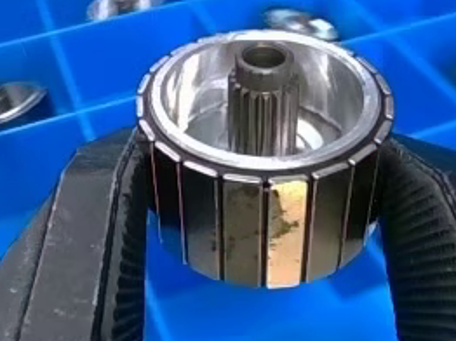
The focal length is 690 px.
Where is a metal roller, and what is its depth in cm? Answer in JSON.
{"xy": [265, 162], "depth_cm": 8.5}
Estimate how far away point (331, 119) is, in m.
0.102
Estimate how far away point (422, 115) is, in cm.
22.6
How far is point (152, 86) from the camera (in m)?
0.100
